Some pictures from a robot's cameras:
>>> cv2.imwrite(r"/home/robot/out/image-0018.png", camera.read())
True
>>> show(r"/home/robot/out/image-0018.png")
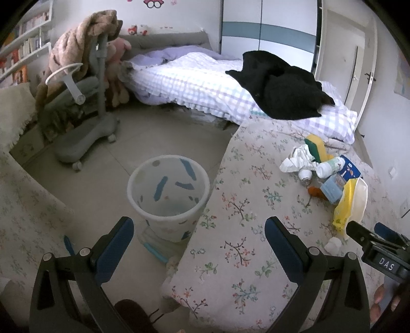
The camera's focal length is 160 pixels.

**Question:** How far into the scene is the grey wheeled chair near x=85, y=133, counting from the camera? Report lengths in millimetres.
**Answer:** Around 876 mm.

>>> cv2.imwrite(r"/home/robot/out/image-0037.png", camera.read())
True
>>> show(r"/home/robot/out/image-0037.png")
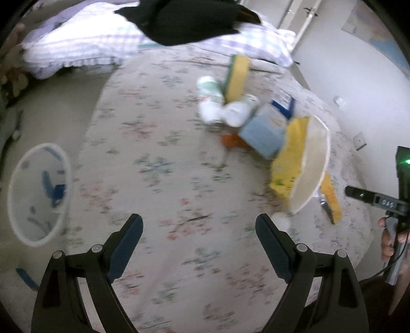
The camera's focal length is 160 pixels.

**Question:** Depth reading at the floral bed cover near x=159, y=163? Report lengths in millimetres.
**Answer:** I'd say 199 mm.

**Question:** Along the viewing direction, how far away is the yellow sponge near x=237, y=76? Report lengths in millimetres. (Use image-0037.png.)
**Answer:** It's 210 mm away.

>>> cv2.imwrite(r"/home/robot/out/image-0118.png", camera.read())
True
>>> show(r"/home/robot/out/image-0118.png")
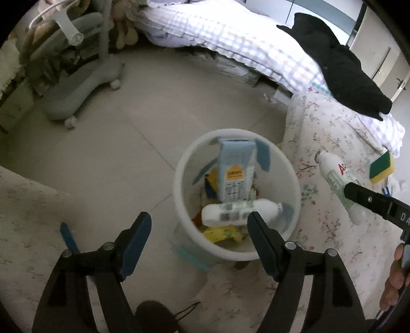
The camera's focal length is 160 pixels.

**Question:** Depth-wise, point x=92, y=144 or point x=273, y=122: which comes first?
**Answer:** Point x=92, y=144, by the look of it.

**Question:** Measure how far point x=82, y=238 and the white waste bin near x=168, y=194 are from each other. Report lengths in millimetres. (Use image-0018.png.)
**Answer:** Just about 466 mm.

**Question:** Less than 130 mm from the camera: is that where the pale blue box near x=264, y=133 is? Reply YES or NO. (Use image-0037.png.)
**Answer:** NO

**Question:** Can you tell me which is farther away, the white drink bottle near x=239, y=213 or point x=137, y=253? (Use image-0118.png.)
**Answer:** The more distant is the white drink bottle near x=239, y=213.

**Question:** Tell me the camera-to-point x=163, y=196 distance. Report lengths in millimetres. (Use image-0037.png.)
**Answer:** It's 184 mm away.

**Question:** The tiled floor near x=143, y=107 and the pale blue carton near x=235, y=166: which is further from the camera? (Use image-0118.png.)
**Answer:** The tiled floor is the more distant one.

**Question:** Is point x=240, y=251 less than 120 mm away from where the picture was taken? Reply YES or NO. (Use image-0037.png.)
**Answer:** NO

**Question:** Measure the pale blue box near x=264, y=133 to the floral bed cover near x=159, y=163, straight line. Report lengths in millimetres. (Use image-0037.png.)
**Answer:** Best guess: 140 mm.

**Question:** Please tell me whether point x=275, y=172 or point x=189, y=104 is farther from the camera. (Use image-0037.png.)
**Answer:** Point x=189, y=104.

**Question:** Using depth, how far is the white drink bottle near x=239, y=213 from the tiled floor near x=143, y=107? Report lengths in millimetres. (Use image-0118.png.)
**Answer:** About 647 mm apart.

